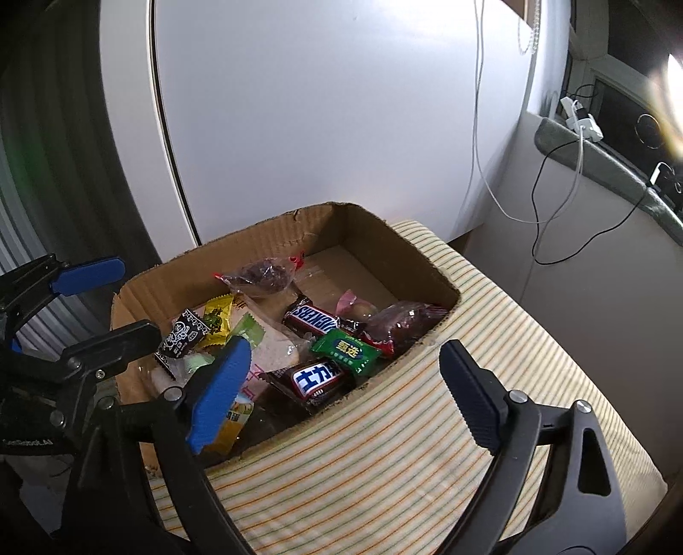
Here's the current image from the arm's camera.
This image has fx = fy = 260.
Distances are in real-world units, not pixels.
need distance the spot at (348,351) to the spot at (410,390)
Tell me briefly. Straight line: 71 millimeters.
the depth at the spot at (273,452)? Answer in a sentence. It's 154 millimeters away.
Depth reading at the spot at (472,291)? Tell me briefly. Roughly 274 millimeters from the viewpoint.
